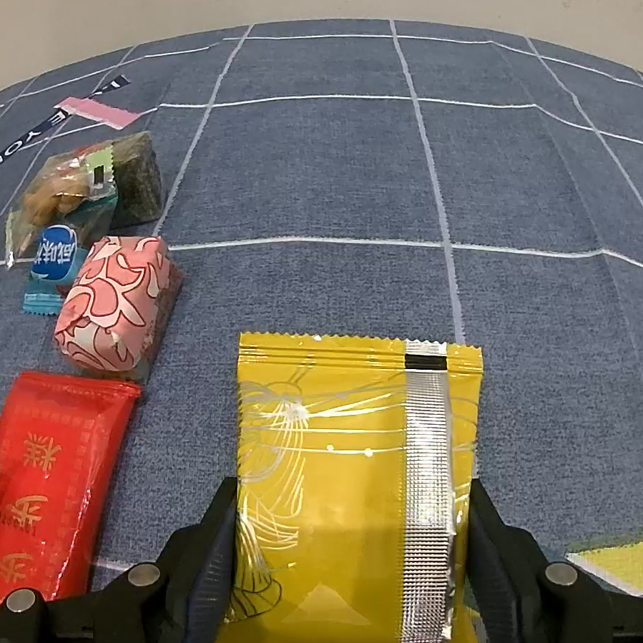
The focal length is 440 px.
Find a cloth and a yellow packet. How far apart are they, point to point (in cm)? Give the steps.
Cloth: at (532, 202), depth ~ 18.3 cm
Yellow packet: at (357, 432), depth ~ 11.3 cm
Offset in the image plane ~ 12.8 cm
Depth offset = 18.3 - 11.3 = 7.0 cm
Straight-line distance = sqrt(offset in the image plane**2 + depth offset**2) = sqrt(12.8**2 + 7.0**2) = 14.6 cm
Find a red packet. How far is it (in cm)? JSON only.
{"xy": [59, 432], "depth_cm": 12.0}
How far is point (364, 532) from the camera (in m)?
0.101
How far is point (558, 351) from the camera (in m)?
0.147
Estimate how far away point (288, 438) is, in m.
0.113
